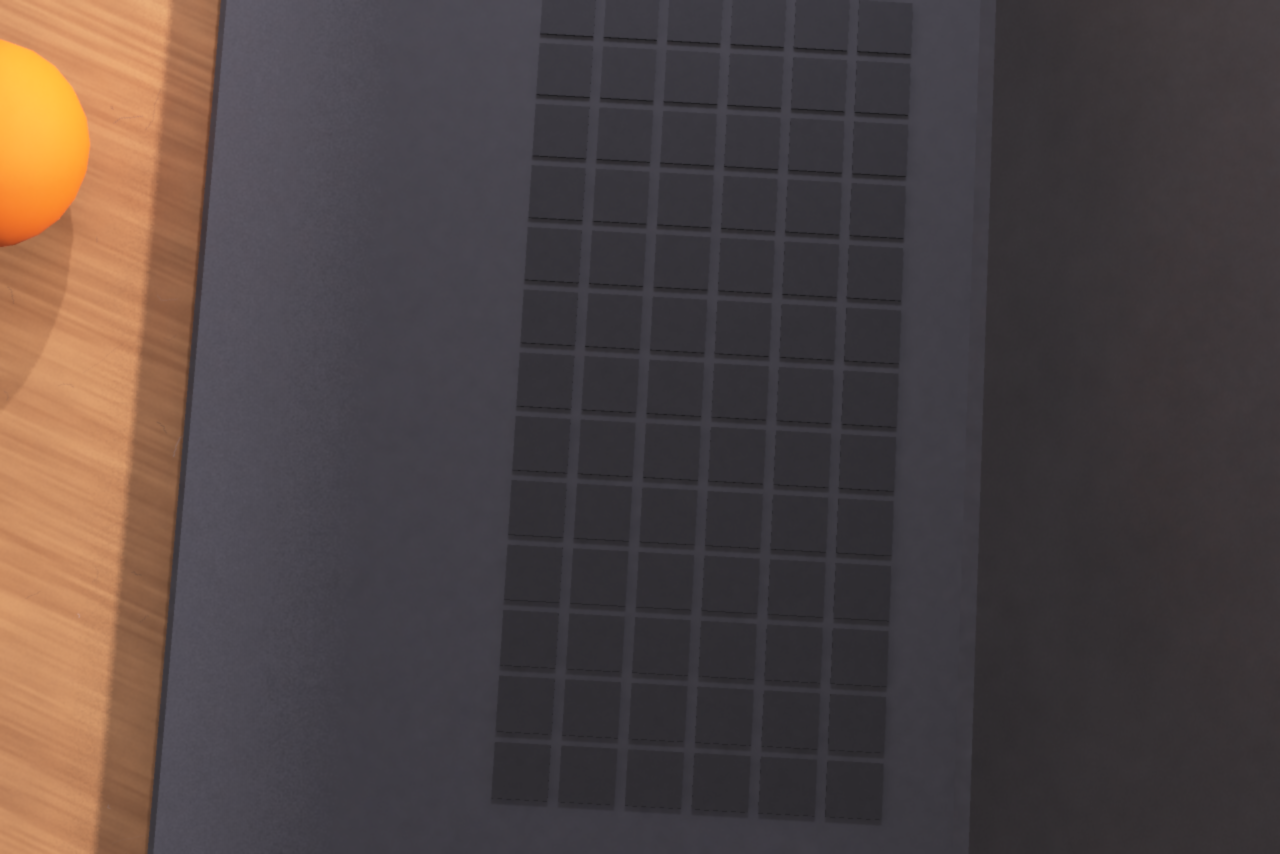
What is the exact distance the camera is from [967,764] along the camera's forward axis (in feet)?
2.785

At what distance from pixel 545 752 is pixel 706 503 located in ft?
0.281

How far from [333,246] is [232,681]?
13.1 centimetres

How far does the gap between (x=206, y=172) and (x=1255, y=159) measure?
12.27 inches

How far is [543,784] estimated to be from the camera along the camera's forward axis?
2.792ft

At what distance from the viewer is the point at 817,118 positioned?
89.2 cm

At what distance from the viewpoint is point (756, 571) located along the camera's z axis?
2.835ft

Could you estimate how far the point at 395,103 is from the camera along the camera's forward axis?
0.891 m

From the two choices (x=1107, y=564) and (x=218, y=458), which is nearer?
(x=1107, y=564)

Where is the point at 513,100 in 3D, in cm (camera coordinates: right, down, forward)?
(-3.8, -9.7, 89.2)

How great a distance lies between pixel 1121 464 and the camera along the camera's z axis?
800mm

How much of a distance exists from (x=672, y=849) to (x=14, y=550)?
21.1cm

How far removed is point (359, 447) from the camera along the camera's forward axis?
87.1 centimetres

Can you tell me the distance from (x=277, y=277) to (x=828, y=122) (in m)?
0.170

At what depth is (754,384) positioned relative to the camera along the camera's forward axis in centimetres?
87.5

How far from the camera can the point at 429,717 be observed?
0.855 meters

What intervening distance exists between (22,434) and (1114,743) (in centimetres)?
33.1

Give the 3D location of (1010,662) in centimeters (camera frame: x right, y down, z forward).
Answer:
(10.3, 6.6, 83.5)

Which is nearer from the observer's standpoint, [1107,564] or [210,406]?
[1107,564]

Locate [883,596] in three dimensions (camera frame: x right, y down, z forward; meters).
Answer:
(0.070, 0.049, 0.863)
